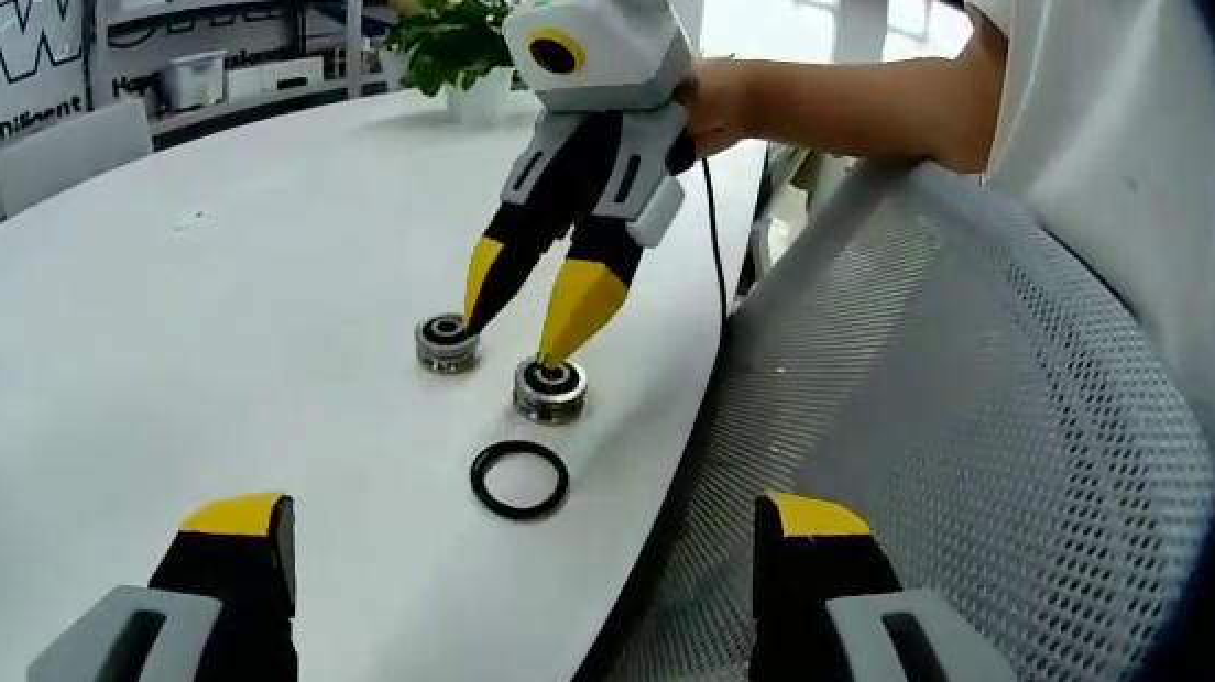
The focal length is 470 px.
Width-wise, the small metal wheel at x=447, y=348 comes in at 4 centimeters.
